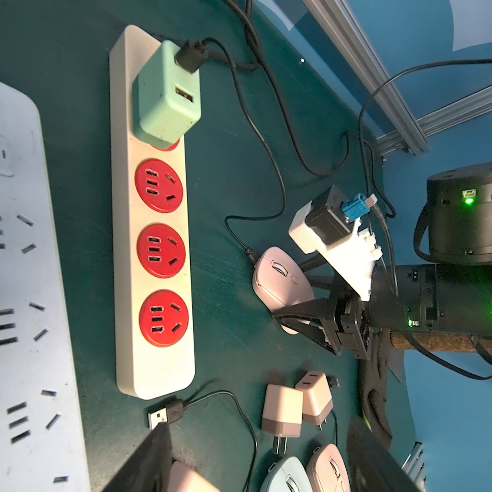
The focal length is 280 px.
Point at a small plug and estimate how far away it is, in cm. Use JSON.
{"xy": [192, 55], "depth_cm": 15.9}
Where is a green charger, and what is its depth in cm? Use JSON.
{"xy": [167, 101], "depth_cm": 15.9}
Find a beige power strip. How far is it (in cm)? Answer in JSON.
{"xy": [154, 320], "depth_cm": 18.2}
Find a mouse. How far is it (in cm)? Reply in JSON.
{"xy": [279, 282], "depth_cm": 29.9}
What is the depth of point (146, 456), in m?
0.07
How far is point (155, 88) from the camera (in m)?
0.16
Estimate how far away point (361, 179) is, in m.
0.57
